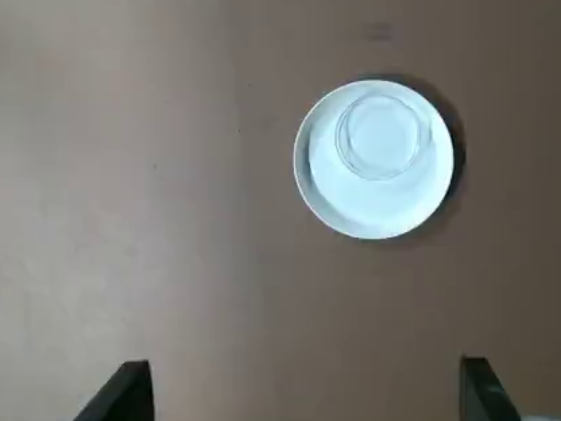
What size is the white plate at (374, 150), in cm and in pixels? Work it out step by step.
Actual size ≈ 18.5 cm
Opposite edges: (294, 159), (453, 159)
Size in the image = 453 − 294 = 159 px
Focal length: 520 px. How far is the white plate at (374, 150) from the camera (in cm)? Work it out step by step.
Distance from the camera = focal length × actual size ÷ size in the image = 520 × 18.5 ÷ 159 = 60.5 cm
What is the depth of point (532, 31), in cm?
59.1
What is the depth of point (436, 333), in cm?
64.5
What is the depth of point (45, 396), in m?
0.690
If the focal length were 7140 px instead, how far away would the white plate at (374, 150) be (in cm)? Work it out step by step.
Distance from the camera = focal length × actual size ÷ size in the image = 7140 × 18.5 ÷ 159 = 830.8 cm
